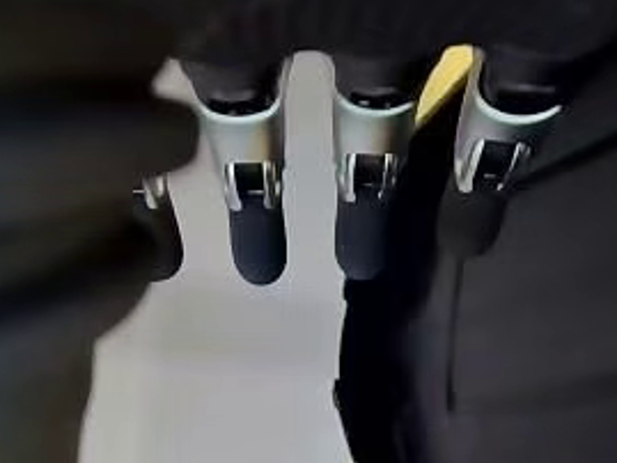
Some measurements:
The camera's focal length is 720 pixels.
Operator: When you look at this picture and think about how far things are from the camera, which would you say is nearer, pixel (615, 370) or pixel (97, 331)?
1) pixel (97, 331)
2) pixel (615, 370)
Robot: 1)
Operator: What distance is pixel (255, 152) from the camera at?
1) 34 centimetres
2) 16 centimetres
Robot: 2)
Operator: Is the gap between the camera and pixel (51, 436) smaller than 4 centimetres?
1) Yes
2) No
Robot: 2)
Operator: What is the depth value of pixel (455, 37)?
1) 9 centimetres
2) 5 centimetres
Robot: 1)
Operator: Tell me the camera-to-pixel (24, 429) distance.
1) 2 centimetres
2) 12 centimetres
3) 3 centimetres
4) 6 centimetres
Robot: 4)
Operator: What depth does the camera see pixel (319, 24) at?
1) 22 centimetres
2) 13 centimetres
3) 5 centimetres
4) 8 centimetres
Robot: 4)
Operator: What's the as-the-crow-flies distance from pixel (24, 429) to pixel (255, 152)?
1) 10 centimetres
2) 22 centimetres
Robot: 1)
